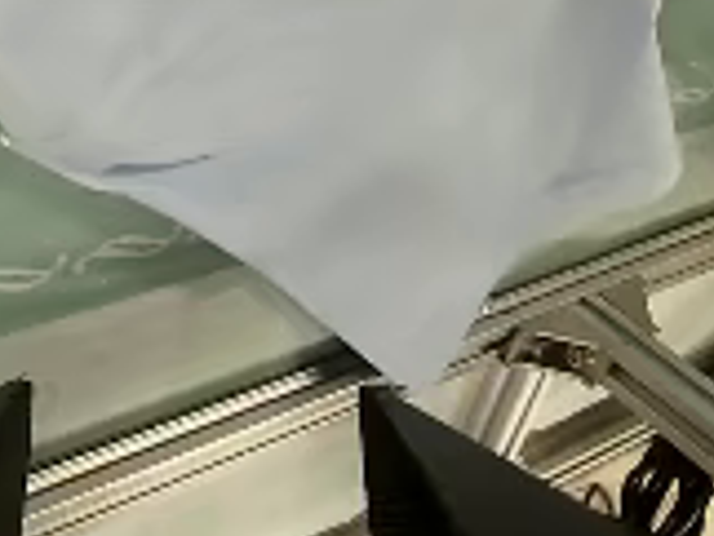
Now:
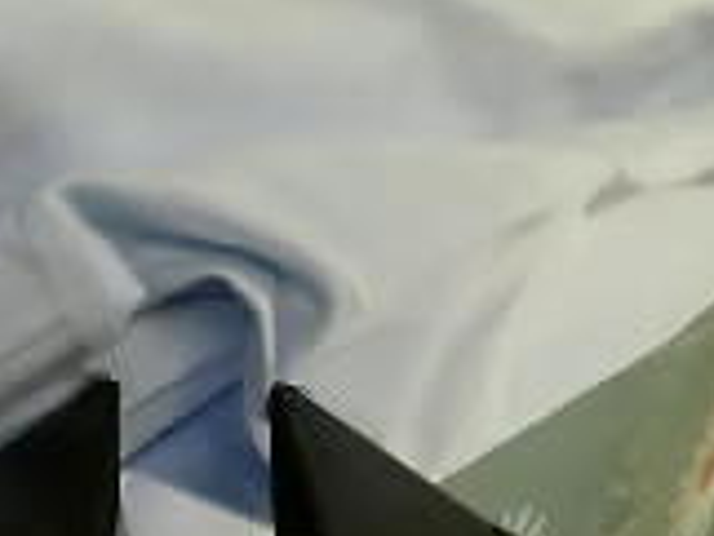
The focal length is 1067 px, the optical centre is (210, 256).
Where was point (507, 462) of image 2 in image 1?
out of view
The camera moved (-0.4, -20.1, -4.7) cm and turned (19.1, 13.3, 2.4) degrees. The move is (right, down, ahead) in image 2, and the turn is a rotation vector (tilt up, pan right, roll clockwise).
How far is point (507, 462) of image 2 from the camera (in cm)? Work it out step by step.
In image 1: out of view, so can't triangulate
Estimated depth: about 42.8 cm
